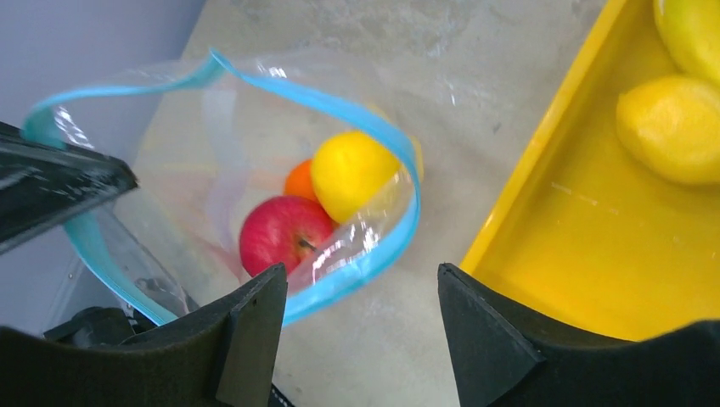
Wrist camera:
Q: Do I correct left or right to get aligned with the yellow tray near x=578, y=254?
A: Right
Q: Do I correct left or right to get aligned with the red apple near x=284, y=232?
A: Left
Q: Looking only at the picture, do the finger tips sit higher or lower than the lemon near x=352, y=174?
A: Lower
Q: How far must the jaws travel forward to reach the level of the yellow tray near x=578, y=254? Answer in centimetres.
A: About 10.0 centimetres
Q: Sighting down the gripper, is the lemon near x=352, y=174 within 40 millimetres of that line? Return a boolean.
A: False
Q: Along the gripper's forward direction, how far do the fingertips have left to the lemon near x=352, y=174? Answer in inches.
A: About 4.8 inches
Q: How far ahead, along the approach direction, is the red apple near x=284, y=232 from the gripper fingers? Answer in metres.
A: About 0.094 metres
